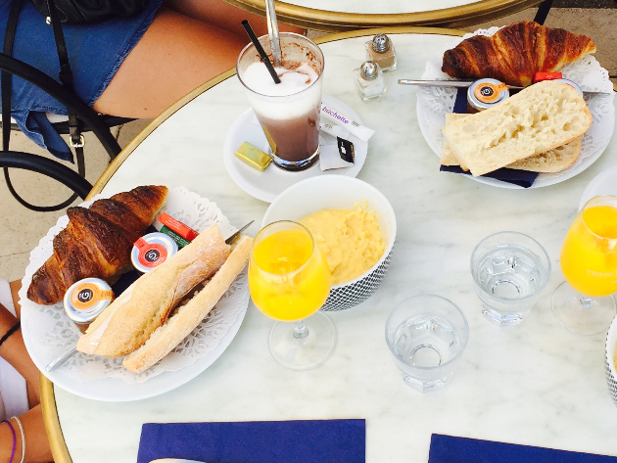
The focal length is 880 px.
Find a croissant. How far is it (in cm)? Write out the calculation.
Location: (516, 54)
Edges: (442, 64), (593, 42)
Size in pixels = √((593 − 442)² + (64 − 42)²) = 153 px
Real size ≈ 15.4 cm
Distance from the camera = focal length × real size ÷ size in pixels = 880 × 15.4 ÷ 153 = 88.6 cm
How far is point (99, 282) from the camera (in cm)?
75.8
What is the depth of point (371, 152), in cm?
88.3
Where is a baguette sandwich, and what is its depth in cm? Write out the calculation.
Location: (154, 297)
Edges: (81, 351), (222, 240)
Size in pixels = √((222 − 81)² + (351 − 240)²) = 179 px
Real size ≈ 14.9 cm
Distance from the camera = focal length × real size ÷ size in pixels = 880 × 14.9 ÷ 179 = 73.3 cm
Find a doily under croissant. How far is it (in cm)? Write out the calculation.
Location: (96, 367)
Edges: (27, 347), (245, 271)
Size in pixels = √((245 − 27)² + (347 − 271)²) = 231 px
Real size ≈ 19.6 cm
Distance from the camera = focal length × real size ÷ size in pixels = 880 × 19.6 ÷ 231 = 74.7 cm
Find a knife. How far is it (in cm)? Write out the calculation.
Location: (467, 83)
Edges: (399, 81), (608, 91)
Size in pixels = √((608 − 399)² + (91 − 81)²) = 209 px
Real size ≈ 21.1 cm
Distance from the camera = focal length × real size ÷ size in pixels = 880 × 21.1 ÷ 209 = 88.8 cm
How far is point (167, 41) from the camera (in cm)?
114.3
